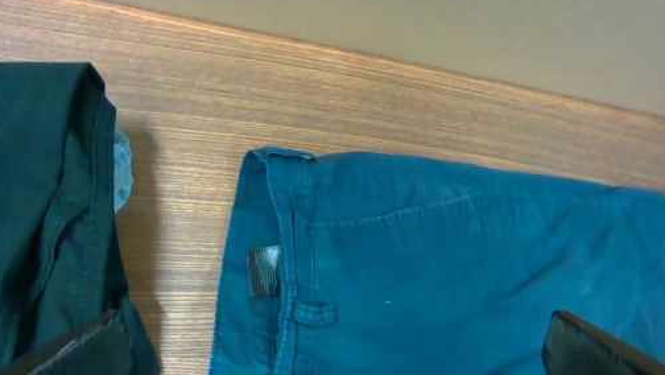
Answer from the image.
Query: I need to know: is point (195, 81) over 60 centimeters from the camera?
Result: No.
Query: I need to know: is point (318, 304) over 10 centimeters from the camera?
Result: Yes.
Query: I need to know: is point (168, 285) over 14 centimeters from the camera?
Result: Yes.
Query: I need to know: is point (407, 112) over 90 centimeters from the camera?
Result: No.
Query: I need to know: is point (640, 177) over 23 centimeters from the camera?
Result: Yes.
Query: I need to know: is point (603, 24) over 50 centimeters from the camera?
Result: No.
